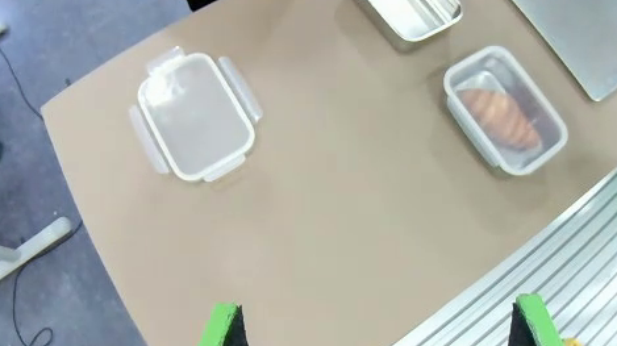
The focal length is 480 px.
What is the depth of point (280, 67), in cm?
70.6
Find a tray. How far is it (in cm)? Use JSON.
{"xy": [587, 13], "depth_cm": 83.8}
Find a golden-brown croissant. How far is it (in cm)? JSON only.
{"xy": [493, 109], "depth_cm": 72.3}
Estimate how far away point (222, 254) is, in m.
0.62
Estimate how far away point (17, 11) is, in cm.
156.6
